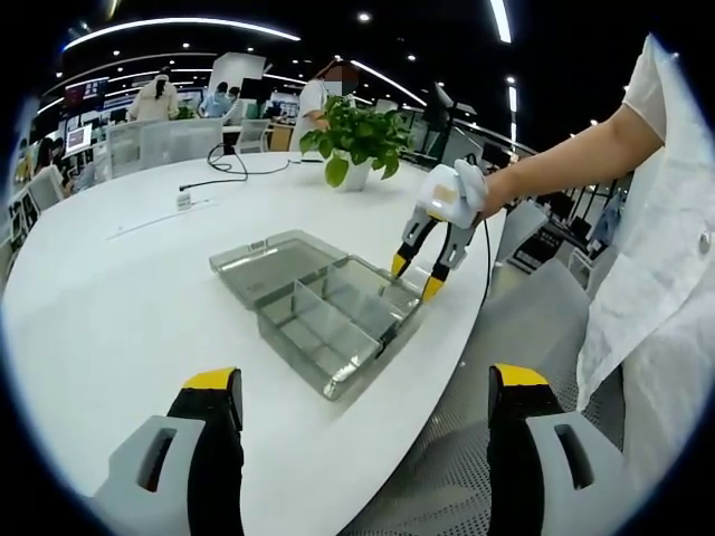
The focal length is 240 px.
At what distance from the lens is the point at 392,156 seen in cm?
66.9

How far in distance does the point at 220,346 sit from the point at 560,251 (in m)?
3.10

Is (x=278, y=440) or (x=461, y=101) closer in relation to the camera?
(x=278, y=440)

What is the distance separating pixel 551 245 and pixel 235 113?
488.7 centimetres

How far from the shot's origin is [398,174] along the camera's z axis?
1275mm

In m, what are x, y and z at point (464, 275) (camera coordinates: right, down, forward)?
(0.212, 0.018, 0.461)

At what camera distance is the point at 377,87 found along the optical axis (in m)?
4.46

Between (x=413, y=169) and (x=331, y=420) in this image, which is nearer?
(x=331, y=420)

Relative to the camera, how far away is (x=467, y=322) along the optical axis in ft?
1.11

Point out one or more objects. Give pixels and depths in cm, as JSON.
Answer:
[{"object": "box", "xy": [323, 314], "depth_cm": 24.2}, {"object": "potted plant", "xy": [354, 134], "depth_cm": 62.2}]

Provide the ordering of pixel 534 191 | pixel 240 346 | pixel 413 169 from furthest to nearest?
pixel 413 169 > pixel 534 191 > pixel 240 346

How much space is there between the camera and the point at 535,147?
3671 mm

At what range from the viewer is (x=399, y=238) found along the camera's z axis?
0.53 metres

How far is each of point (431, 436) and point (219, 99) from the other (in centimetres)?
430.1

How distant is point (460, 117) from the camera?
4.35m

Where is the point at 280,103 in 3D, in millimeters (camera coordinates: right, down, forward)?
(-1785, -3572, 4017)

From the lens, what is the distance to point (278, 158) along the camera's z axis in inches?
40.06

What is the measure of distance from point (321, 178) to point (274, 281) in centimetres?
65.0
